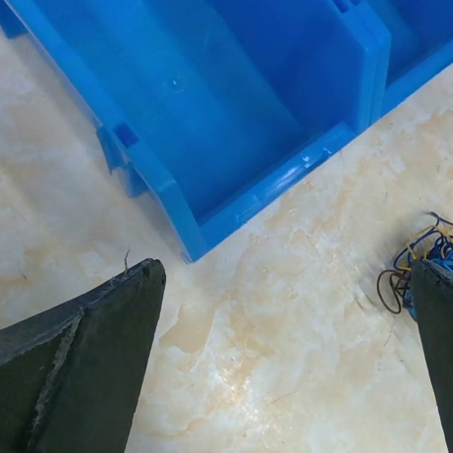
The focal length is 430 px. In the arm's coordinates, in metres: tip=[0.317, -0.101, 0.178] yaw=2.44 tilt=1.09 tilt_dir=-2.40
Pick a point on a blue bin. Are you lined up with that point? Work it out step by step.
Blue bin: pixel (230, 74)
Spot straight below the gripper: (230, 288)
Error right in the image: about -0.005 m
Error up in the image: about 0.164 m
Image right, in the arm's axes = (cos(yaw), sin(yaw)) = (cos(2.44), sin(2.44)) = (-0.764, 0.645)
Image up, in the arm's axes = (-sin(yaw), cos(yaw)) = (-0.645, -0.764)
Move = error right * image right + error up * image up = -0.005 * (-0.764, 0.645) + 0.164 * (-0.645, -0.764) = (-0.102, -0.129) m
Target = tip + move = (0.317, -0.101) + (-0.102, -0.129) = (0.215, -0.230) m
Distance to move = sqrt((-0.102)^2 + (-0.129)^2) = 0.164 m
Lined up (within 0.02 m)? 0.164 >= 0.02, so no
